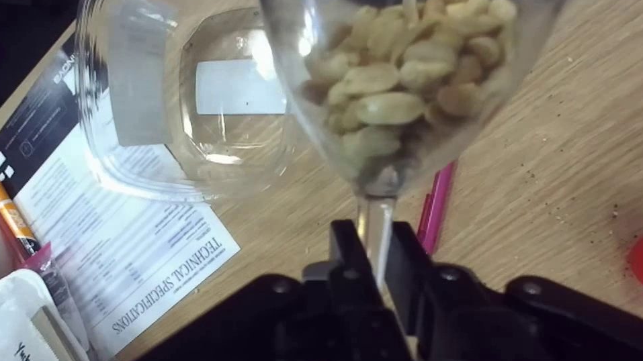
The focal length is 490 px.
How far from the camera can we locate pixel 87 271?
535 mm

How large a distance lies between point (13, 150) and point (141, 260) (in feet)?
0.720

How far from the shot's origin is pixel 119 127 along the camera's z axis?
0.409 metres

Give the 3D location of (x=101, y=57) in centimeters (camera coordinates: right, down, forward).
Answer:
(-18.1, -10.1, 39.7)

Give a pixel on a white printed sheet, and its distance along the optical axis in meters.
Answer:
(125, 239), 0.513 meters

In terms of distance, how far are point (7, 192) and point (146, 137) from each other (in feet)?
0.869

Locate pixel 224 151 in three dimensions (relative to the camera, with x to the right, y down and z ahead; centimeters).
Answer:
(-9.3, -2.7, 46.7)

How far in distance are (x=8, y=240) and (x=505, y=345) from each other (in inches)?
24.70

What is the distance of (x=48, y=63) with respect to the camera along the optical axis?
0.536 m

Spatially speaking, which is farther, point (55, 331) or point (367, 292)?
point (55, 331)

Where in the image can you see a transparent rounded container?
(252, 135)

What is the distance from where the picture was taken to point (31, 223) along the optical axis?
56.0 centimetres

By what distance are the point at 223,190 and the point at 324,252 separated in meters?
0.111

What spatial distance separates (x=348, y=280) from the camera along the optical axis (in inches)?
4.94

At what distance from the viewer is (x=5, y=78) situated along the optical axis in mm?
1778

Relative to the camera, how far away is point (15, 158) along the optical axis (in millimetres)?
563

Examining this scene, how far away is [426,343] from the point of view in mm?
133

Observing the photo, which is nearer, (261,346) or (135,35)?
(261,346)

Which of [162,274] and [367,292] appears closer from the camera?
[367,292]
